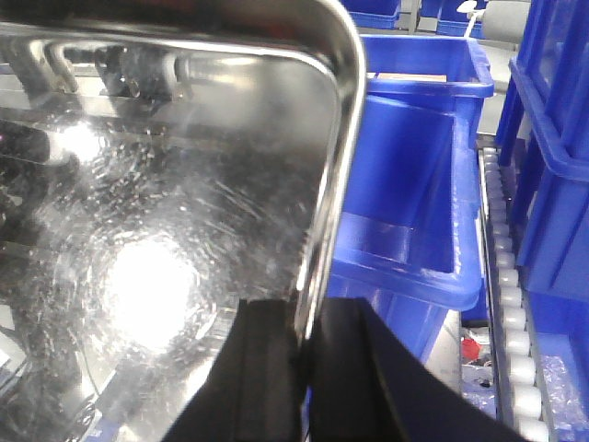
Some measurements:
Going straight from pixel (22,164) to the silver tray seen at (157,231) covers 3 inches.
The distance between the lens and the silver tray seen at (157,231) is 7 inches.
From the viewpoint of this photo, the roller track seen at (505,305) is 21 inches away.
Of pixel (268,204) and pixel (22,164), the one nearer the lens is pixel (268,204).
In camera coordinates, pixel (470,120) has a depth of 23 inches.
